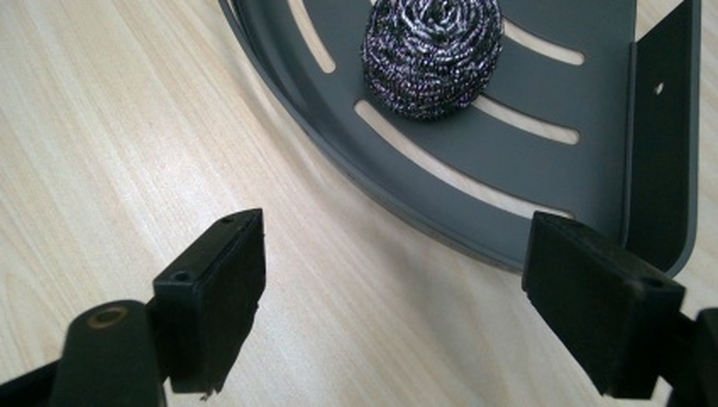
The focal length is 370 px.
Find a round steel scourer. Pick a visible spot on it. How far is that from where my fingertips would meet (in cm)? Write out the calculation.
Where the fingertips would meet: at (387, 224), depth ≈ 11.2 cm
Round steel scourer: at (432, 39), depth ≈ 14.7 cm
Ahead = object depth - fingertip depth = 14.7 - 11.2 = 3.5 cm
Right of the fingertips ≈ 2.1 cm
Down from the fingertips ≈ -7.2 cm
Total distance = √(ahead² + right² + down²) = √(3.5² + 2.1² + (-7.2)²) = 8.3 cm
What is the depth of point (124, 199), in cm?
19.0
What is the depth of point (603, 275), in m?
0.070
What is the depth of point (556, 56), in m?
0.183
